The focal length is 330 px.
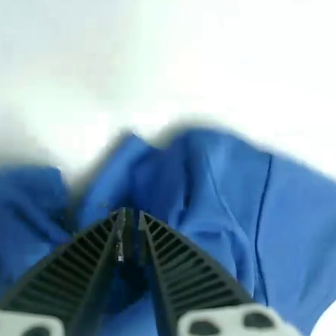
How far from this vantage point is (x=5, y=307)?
0.262ft

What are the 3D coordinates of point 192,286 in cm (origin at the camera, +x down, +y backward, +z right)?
(3.3, -9.2, 0.7)

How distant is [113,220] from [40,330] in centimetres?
5.7

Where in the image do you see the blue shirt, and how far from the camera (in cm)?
[255, 209], 18.4 cm

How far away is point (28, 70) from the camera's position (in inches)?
6.36

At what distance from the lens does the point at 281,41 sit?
0.178m

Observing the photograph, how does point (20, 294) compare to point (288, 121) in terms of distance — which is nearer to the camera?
point (20, 294)

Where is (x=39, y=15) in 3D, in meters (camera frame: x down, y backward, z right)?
(-0.072, -0.157, -0.061)

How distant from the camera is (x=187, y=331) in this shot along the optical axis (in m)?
0.074

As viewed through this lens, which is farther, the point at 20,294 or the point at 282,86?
the point at 282,86

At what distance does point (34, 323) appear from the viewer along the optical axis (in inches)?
2.83

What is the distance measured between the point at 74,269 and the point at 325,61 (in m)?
0.166

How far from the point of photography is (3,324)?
0.233 feet

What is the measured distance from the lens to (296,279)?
200 millimetres

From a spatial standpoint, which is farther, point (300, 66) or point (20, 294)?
point (300, 66)

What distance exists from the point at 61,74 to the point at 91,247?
0.096m

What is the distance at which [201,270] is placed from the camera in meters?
0.099

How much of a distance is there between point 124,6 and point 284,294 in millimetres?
179
